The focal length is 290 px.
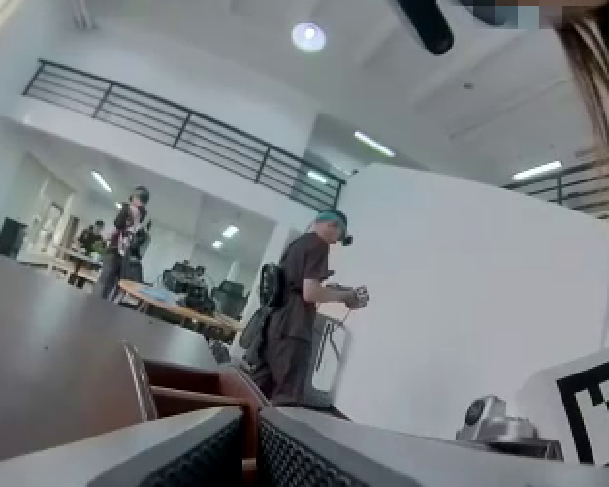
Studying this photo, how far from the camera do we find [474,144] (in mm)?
5398

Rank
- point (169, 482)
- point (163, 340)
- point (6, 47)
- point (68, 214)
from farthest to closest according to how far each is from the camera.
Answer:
point (68, 214) → point (6, 47) → point (163, 340) → point (169, 482)

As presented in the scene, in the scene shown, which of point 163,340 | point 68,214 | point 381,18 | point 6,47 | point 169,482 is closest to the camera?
point 169,482

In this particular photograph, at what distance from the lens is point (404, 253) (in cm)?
276.2

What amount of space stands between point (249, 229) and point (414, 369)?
326.0 centimetres

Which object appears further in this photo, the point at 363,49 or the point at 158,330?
the point at 363,49

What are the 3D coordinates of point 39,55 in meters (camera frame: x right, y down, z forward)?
(-3.544, -2.823, 2.761)

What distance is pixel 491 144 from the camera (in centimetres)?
521.8

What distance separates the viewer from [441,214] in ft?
8.38

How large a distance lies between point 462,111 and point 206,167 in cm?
437.8

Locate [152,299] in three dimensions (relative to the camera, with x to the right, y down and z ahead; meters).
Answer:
(-0.777, 0.286, 1.356)

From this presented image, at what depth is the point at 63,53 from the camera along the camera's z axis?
3.05 meters

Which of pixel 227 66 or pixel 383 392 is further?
pixel 227 66

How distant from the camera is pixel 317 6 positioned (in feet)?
12.00

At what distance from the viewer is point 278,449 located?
8.6 centimetres

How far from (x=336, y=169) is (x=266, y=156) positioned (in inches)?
51.73

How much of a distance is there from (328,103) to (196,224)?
117.21 inches

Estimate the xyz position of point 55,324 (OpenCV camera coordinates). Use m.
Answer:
(-0.395, 0.127, 0.354)

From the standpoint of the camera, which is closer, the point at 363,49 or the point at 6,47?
the point at 6,47

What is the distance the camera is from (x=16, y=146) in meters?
3.03

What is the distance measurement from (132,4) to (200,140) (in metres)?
2.61

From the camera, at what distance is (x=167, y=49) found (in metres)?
3.76

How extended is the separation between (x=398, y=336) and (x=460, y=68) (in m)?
4.13
